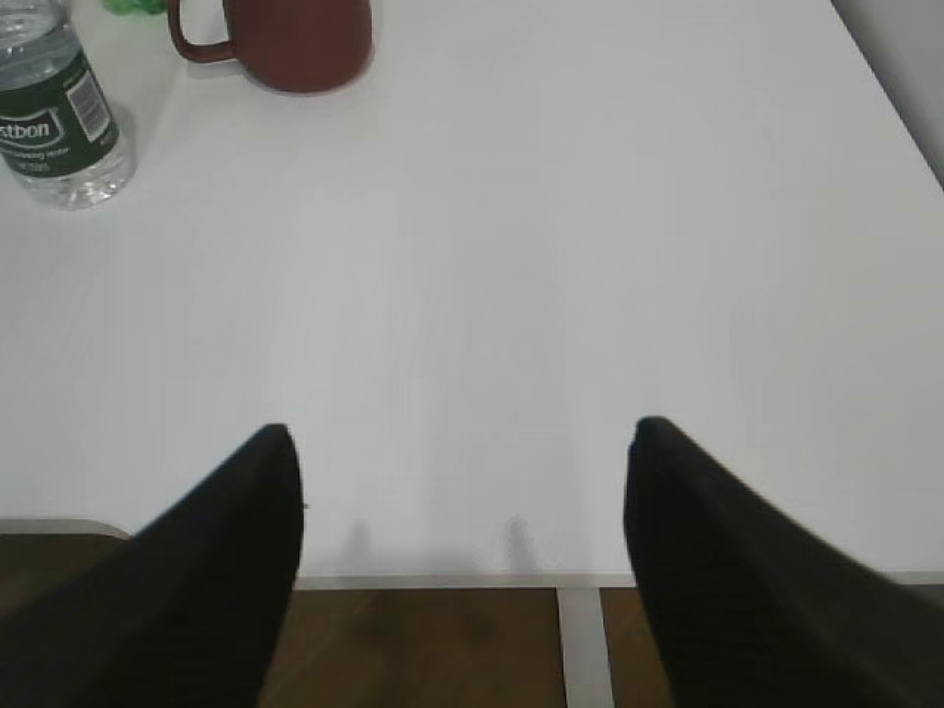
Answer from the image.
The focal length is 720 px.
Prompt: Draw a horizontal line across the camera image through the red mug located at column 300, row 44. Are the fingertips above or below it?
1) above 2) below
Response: 2

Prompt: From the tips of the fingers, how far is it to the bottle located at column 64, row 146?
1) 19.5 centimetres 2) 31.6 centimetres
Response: 2

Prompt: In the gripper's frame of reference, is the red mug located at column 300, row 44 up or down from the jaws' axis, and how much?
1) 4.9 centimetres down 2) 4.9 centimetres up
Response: 2

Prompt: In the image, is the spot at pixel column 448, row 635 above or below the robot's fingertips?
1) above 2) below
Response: 2

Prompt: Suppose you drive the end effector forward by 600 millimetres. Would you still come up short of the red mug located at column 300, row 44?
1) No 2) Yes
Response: 1

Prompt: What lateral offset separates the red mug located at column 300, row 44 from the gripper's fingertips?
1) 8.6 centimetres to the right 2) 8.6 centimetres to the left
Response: 2

